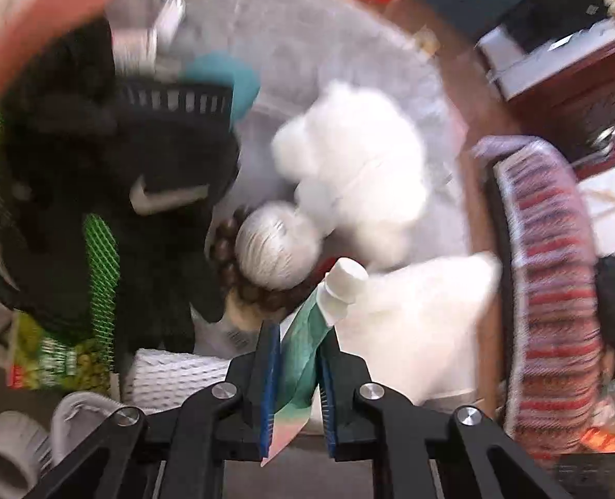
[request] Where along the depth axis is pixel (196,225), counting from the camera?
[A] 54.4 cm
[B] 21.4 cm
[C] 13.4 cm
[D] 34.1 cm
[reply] [B]
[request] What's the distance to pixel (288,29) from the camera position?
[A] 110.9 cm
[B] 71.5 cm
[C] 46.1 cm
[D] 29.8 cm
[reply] [D]
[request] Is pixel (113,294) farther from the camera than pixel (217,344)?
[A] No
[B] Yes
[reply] [A]
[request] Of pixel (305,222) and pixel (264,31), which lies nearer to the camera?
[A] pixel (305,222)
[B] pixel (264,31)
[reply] [A]
